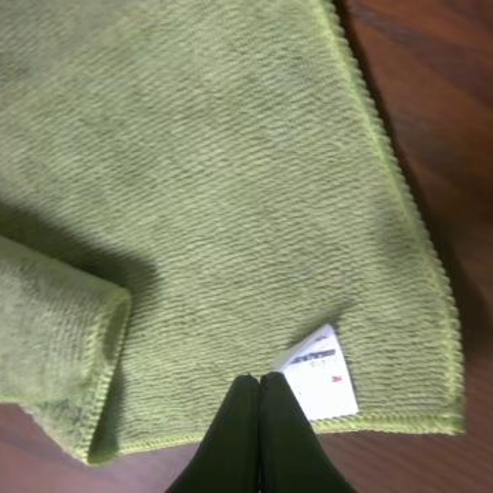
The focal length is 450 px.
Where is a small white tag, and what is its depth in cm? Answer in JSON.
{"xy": [314, 369], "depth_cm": 14.5}
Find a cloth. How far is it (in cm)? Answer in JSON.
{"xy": [97, 156], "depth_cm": 14.9}
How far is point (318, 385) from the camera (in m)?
0.15
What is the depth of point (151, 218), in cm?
15.0
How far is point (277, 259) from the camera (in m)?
0.14
